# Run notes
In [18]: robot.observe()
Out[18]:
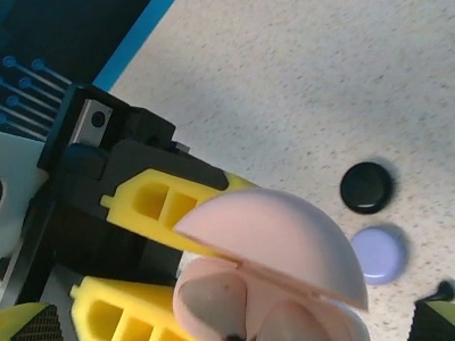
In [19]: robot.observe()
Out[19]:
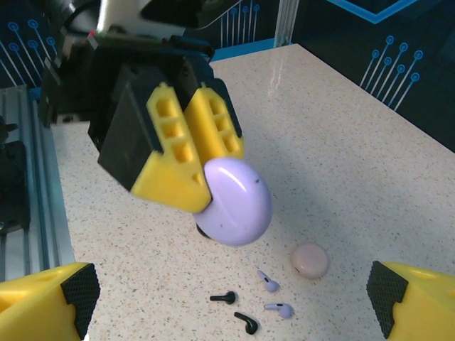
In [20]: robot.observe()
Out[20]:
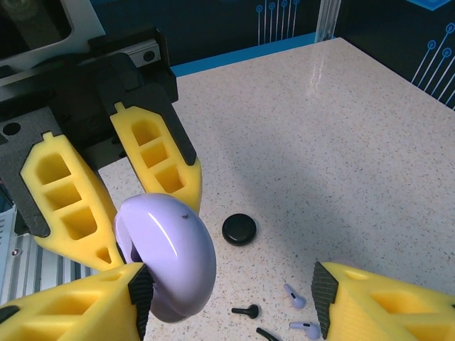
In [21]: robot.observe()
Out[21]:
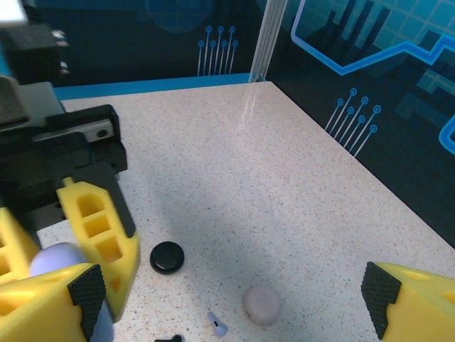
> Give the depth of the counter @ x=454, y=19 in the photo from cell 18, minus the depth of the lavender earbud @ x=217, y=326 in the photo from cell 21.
7.6cm
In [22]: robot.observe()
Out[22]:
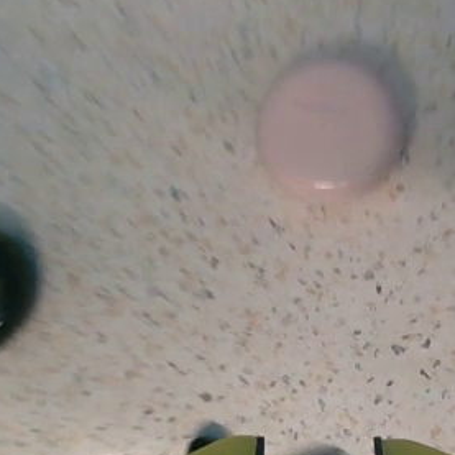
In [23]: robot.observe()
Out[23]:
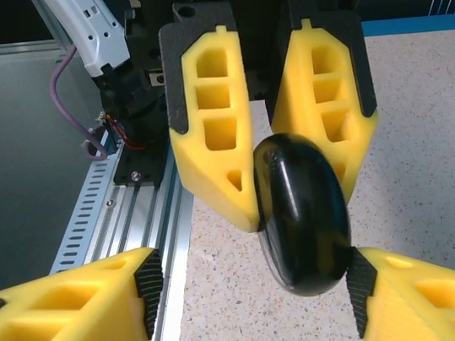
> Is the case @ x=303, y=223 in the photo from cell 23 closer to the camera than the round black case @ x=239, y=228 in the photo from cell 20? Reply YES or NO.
YES
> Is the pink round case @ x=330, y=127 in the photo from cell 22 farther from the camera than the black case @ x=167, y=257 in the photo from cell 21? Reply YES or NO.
NO
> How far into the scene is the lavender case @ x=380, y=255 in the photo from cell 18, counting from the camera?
36.9cm
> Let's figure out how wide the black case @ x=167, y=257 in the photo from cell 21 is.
4.7cm
